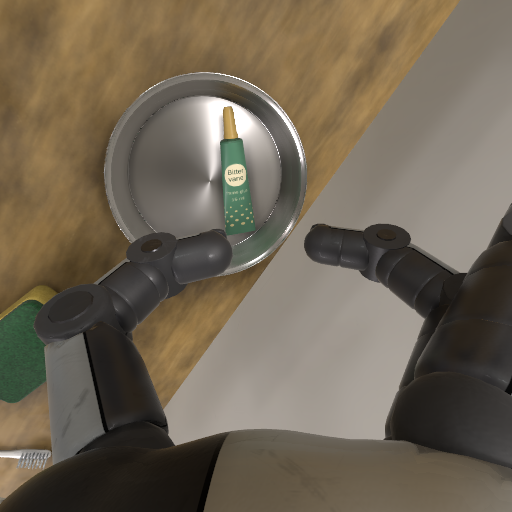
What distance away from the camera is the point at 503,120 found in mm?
548

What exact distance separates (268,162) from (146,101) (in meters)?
0.105

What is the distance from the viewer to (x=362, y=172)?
819mm

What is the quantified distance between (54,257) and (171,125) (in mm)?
150

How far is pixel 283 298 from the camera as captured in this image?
2.793 feet

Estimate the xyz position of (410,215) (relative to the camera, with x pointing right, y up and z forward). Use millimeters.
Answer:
(325, 85, 621)

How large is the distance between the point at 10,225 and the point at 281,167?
22.4 cm

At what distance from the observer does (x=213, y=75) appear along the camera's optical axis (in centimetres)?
19.2

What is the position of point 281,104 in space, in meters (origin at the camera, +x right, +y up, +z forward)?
(0.021, 0.127, 0.248)

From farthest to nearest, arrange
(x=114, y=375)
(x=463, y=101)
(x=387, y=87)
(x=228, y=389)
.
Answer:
(x=228, y=389), (x=463, y=101), (x=387, y=87), (x=114, y=375)

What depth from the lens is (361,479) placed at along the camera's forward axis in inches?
1.21

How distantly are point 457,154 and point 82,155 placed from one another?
0.666 meters

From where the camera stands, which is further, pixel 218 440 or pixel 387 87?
pixel 387 87

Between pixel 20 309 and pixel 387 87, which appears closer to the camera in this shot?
pixel 20 309

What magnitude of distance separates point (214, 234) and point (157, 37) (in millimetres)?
181

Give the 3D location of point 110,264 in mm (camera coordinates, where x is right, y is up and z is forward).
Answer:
(-132, -8, 267)

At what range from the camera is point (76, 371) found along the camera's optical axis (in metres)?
0.071

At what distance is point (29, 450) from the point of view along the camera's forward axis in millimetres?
328

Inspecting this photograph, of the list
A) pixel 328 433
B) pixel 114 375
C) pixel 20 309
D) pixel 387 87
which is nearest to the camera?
pixel 114 375

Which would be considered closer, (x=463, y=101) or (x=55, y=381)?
(x=55, y=381)

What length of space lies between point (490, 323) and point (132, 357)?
0.079 m

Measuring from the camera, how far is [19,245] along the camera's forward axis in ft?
0.791

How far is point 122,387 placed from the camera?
0.068 metres
